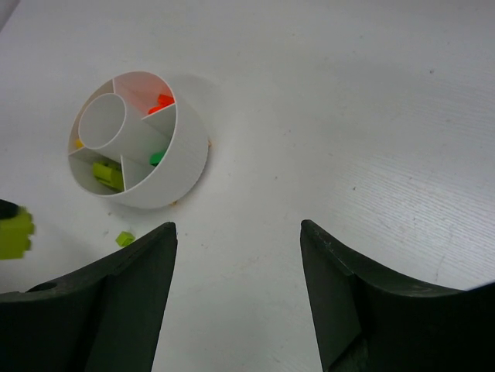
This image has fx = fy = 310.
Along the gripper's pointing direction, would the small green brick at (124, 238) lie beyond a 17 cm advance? No
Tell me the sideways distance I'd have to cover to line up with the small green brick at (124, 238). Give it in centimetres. Left by 15.3 cm
